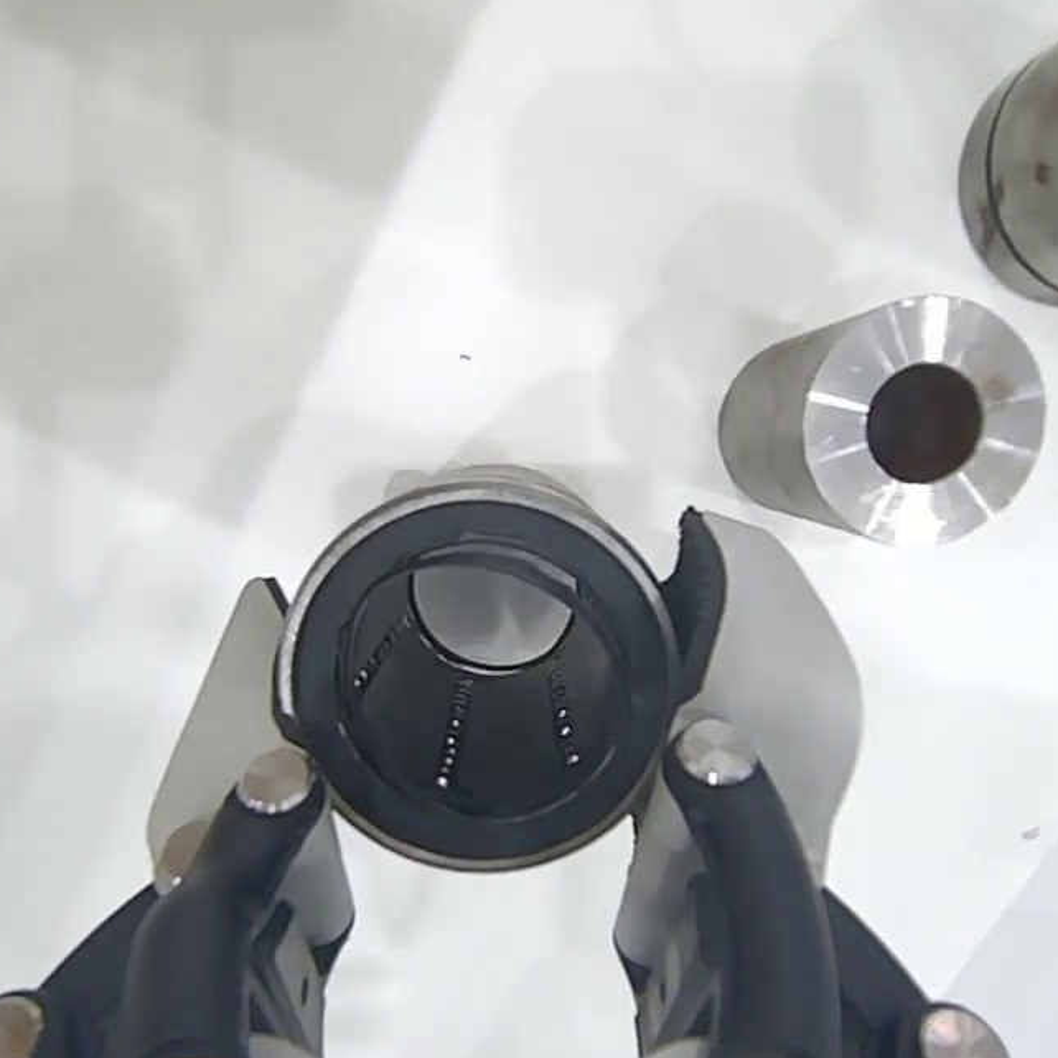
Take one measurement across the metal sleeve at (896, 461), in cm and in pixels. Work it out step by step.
Real span: about 3.6 cm
Edge pixels: (847, 320), (927, 547)
Span in pixels = sqrt((927 - 847)^2 + (547 - 320)^2) = 241 px
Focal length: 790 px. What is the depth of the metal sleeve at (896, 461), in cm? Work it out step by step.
Depth = focal length * real span / span in pixels = 790 * 3.6 / 241 = 11.8 cm
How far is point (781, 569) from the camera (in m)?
0.11
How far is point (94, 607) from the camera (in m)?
0.17
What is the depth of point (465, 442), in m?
0.17
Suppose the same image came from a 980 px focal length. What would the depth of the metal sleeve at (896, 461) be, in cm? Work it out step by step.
Depth = focal length * real span / span in pixels = 980 * 3.6 / 241 = 14.6 cm
